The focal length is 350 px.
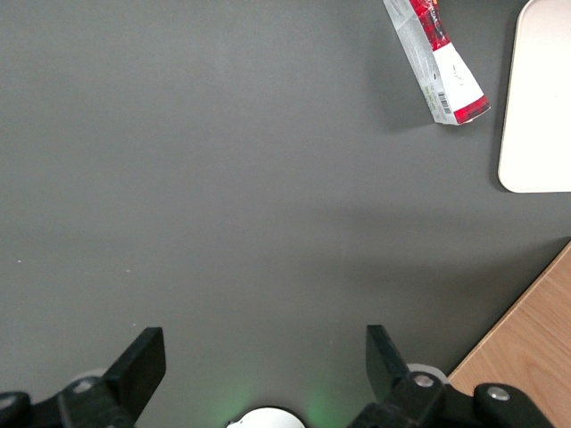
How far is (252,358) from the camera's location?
2.151 ft

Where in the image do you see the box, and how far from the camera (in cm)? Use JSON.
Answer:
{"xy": [437, 57], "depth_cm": 39.2}

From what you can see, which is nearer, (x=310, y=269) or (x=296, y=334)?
(x=310, y=269)

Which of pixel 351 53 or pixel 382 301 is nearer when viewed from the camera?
pixel 351 53

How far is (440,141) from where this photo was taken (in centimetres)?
51.3

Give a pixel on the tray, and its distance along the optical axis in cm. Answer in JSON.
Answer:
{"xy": [541, 98], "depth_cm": 48.2}

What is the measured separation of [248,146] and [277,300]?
27.3 centimetres

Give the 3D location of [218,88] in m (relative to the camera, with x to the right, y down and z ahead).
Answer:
(-0.106, -0.197, 0.522)

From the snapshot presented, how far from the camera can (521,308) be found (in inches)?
21.64

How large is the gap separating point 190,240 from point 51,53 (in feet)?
1.174

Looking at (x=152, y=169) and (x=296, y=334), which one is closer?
(x=152, y=169)

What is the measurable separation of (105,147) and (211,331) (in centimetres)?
37.2

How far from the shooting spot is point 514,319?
0.550 meters

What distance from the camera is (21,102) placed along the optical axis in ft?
1.825

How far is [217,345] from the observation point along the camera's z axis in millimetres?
655

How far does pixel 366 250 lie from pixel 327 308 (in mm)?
127

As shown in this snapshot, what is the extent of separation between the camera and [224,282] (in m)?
0.615

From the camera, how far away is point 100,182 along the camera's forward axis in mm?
583

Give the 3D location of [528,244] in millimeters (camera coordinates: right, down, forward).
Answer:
(381, 41, 545)
